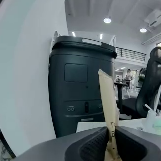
Prompt: Which of these is closer to the viewer: the surface at <70, 81> or the tan paper packet @ <108, 108>? Reply in plain English.
Response: Comparing the surface at <70, 81> and the tan paper packet @ <108, 108>, the smaller distance from the camera belongs to the tan paper packet @ <108, 108>.

Prompt: Tell me the distance from the viewpoint to the surface at <47, 107>. Answer in centimetres. Reply in plain English.
Response: The camera sees the surface at <47, 107> at a depth of 44.1cm.

Prompt: Guess how far the surface at <150, 30> is from the lens. Answer in centimetres. Reply in plain English.
Response: From the lens, the surface at <150, 30> is about 354.5cm away.

Prompt: camera to the surface at <48, 95> longer than camera to the surface at <52, 81>? True or false?
Response: False

